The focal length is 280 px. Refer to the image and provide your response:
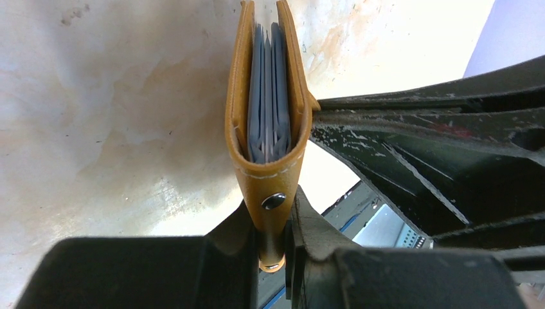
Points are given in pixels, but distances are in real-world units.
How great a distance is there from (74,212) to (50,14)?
0.221 feet

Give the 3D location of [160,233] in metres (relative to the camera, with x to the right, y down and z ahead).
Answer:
(-0.059, 0.040, 0.140)

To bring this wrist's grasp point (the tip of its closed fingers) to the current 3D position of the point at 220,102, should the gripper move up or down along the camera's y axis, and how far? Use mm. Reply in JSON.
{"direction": "up", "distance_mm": 44}

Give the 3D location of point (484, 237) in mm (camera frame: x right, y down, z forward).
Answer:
(82, 33, 109)

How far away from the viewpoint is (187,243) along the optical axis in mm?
34

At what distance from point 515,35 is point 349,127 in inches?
26.71

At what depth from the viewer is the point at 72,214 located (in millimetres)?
103

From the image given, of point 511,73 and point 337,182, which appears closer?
point 511,73

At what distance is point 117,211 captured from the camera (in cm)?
11.6

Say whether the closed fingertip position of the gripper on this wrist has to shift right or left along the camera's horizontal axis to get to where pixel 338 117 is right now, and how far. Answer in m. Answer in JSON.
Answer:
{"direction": "right", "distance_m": 0.026}

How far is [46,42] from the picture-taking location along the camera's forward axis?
3.05 inches

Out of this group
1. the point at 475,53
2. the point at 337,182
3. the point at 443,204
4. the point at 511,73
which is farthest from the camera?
the point at 475,53

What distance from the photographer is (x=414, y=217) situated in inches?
5.12

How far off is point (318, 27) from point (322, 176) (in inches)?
5.41

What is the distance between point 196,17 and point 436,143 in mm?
105

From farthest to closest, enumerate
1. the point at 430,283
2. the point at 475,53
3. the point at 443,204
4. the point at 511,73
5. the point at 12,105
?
the point at 475,53
the point at 443,204
the point at 511,73
the point at 12,105
the point at 430,283

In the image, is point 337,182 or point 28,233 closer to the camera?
point 28,233

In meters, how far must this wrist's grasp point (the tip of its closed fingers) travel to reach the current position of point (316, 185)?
0.12

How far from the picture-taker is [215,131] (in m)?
0.14

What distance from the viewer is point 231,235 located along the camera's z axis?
0.272 ft

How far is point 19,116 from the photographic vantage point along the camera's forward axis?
0.08 m

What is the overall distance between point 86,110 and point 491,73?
145 millimetres

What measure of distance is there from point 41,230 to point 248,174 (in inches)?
3.42

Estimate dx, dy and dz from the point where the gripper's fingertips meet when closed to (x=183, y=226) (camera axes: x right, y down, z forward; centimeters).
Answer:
(-5.1, 2.0, 0.1)

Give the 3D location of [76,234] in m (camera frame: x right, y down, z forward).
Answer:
(-0.078, 0.031, 0.107)

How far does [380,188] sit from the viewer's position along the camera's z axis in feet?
0.43
